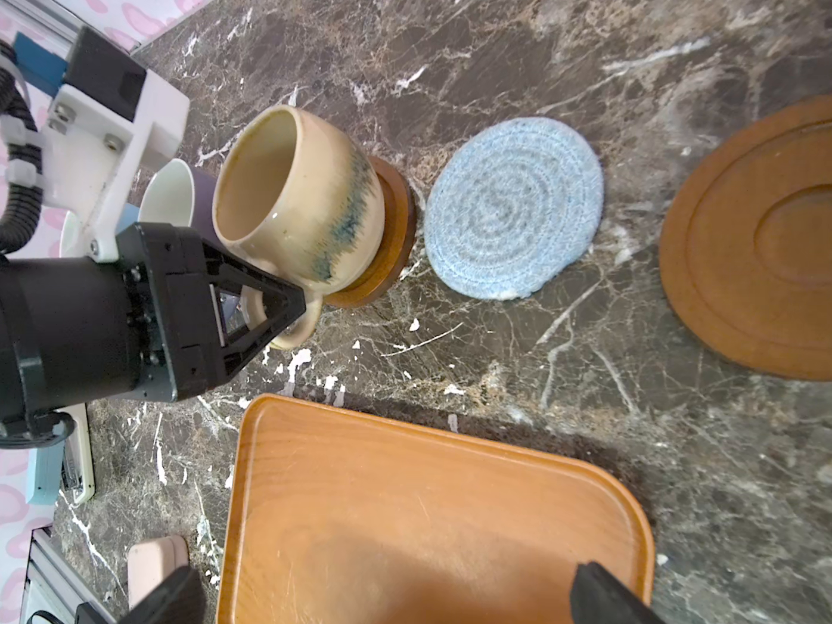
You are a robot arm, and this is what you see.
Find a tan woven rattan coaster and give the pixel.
no tan woven rattan coaster visible
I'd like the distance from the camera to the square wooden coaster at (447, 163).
not visible
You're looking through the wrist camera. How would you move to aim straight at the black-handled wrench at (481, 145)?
black-handled wrench not found
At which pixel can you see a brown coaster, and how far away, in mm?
(819, 236), 166 millimetres
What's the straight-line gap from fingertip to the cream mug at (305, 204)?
roughly 180 millimetres
